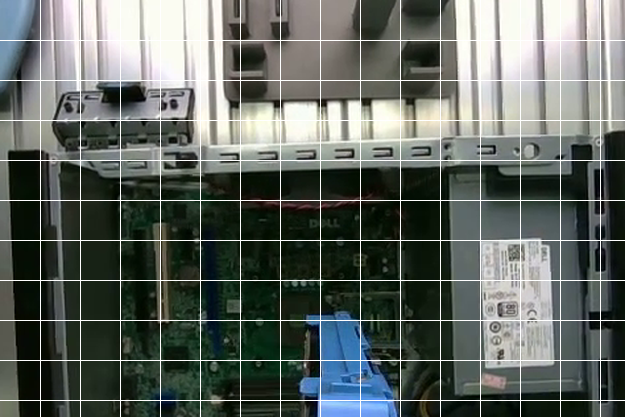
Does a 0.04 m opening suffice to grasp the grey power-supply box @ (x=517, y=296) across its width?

Nope.

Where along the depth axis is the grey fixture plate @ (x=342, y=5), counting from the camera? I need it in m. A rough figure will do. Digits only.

0.46

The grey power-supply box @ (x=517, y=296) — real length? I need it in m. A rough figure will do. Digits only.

0.12

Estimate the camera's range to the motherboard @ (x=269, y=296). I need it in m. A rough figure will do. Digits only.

0.45

